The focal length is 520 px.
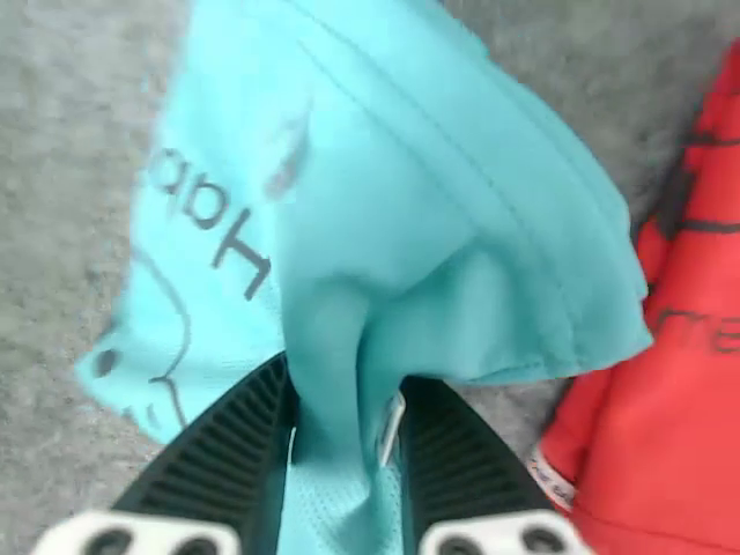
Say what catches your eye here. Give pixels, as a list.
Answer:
- turquoise shirt (382, 208)

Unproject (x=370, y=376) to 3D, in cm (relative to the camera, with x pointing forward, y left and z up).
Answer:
(12.6, -0.1, -2.5)

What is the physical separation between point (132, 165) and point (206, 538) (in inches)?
5.99

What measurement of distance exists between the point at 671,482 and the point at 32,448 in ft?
0.854

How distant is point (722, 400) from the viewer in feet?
0.527

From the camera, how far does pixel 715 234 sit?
152 mm

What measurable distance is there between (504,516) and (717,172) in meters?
0.127

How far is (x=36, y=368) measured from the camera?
224mm

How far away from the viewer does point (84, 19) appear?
173 millimetres

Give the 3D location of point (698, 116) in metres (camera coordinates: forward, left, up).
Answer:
(0.168, -0.106, 0.050)

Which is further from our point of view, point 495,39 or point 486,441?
point 495,39

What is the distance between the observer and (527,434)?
215mm

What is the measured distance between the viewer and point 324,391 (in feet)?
0.402

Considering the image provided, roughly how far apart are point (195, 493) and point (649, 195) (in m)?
0.167

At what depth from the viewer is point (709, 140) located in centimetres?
15.7

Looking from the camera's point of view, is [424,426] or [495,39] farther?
[495,39]

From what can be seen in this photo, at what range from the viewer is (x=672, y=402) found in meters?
0.165

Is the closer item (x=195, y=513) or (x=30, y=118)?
(x=195, y=513)
